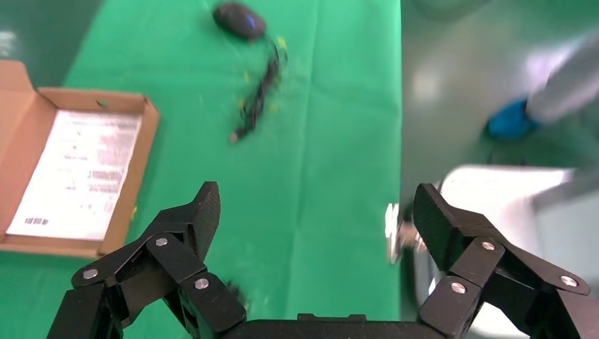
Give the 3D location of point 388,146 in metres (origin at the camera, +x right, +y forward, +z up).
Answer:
(0.125, 0.437, 0.038)

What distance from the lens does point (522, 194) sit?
1.396 ft

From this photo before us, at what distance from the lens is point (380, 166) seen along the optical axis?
43.0 cm

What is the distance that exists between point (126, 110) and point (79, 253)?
208 millimetres

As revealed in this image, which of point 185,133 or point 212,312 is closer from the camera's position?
point 212,312

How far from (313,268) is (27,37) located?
23.58 inches

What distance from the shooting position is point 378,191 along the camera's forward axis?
42.0 centimetres

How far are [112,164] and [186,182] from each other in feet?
0.37

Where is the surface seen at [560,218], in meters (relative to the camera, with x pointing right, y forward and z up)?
(0.353, 0.413, -0.062)

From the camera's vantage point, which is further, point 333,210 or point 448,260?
point 333,210

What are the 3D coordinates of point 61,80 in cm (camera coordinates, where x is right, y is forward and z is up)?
(-38.0, 48.4, 14.8)

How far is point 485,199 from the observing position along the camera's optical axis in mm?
425

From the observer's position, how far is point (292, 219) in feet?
1.35

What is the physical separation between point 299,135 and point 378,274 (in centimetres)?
21.7

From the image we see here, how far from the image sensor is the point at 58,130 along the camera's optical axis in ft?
1.50

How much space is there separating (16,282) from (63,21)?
41.7 cm

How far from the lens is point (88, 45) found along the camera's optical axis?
50.1 centimetres

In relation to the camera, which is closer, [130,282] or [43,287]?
[130,282]

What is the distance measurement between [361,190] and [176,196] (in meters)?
0.26

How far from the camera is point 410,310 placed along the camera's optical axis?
38.1 cm

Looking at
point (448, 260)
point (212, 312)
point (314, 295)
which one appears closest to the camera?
point (212, 312)

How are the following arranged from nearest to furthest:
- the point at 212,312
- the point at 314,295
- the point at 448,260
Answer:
the point at 212,312 < the point at 448,260 < the point at 314,295

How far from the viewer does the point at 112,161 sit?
1.441 feet
